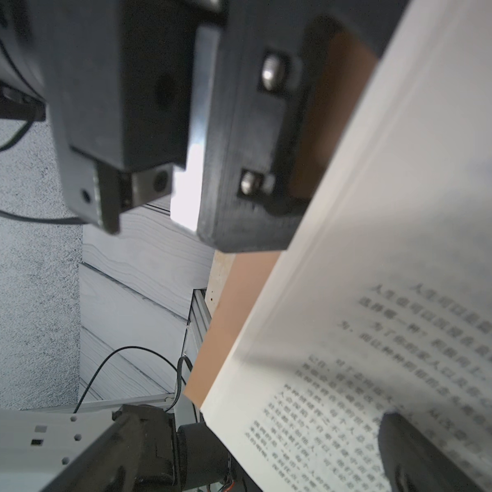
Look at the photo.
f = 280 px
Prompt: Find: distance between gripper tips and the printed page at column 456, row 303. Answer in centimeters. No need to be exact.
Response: around 7 cm

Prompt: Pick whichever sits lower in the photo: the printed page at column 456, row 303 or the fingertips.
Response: the fingertips

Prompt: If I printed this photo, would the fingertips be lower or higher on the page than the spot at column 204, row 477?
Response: higher

